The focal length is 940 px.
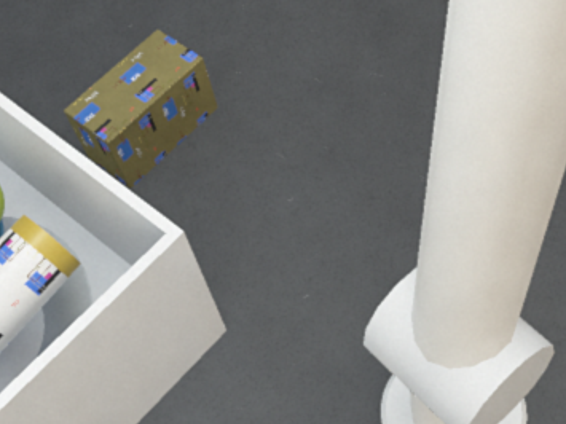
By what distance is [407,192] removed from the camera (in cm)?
88.3

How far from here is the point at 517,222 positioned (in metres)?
0.46

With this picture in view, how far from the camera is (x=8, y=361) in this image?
2.742 ft

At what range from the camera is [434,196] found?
0.48m

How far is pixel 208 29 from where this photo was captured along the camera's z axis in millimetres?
1029

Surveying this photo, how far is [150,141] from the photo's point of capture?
911 mm
